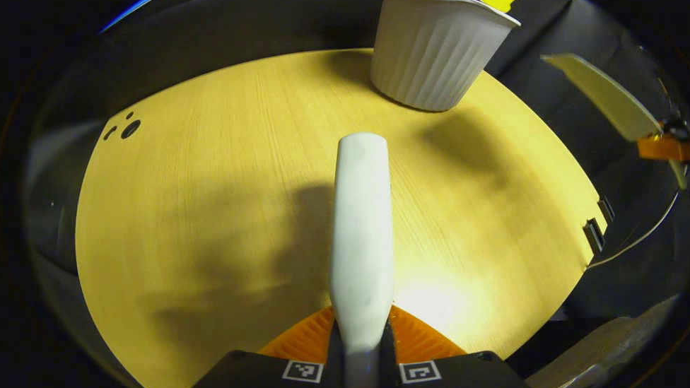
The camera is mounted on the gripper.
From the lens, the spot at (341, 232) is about eleven centimetres away.
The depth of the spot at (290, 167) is twenty-four centimetres.
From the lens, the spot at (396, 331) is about nine centimetres away.
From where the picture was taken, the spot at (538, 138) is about thirty-two centimetres away.
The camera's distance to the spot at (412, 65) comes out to twenty-four centimetres.
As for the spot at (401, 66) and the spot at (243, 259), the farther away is the spot at (401, 66).
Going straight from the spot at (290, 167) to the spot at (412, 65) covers twenty-one centimetres.
